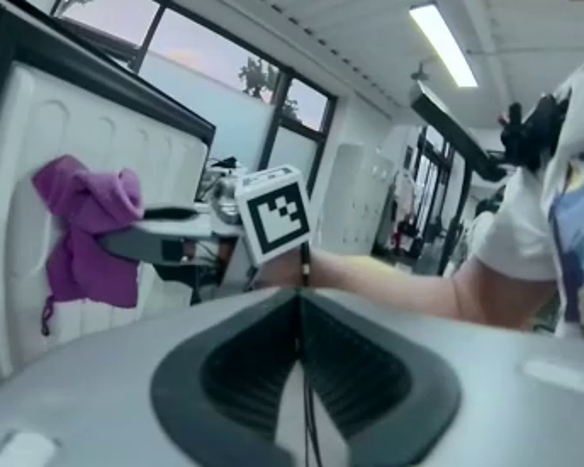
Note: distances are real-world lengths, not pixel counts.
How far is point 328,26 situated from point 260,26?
685mm

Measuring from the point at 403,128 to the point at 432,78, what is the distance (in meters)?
1.13

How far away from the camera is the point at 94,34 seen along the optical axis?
1365 millimetres

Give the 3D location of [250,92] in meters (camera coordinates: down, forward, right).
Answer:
(-1.499, 2.440, -0.457)

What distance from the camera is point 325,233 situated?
3131 mm

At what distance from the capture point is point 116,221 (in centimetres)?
17.9

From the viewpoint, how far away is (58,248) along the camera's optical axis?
192mm

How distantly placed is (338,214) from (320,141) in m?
1.01

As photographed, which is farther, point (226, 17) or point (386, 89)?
point (386, 89)

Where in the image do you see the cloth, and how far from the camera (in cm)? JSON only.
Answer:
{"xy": [85, 235], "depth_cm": 18.7}

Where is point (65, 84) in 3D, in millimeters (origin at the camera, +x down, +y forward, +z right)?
(-99, 130, -171)

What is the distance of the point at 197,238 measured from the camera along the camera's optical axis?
0.21m

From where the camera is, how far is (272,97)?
2.61m

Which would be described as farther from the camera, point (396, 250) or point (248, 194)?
point (396, 250)

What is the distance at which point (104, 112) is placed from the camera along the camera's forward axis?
0.602ft

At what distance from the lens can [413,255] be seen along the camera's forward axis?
3.94m

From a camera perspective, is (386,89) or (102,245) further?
(386,89)

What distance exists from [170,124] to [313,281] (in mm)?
266
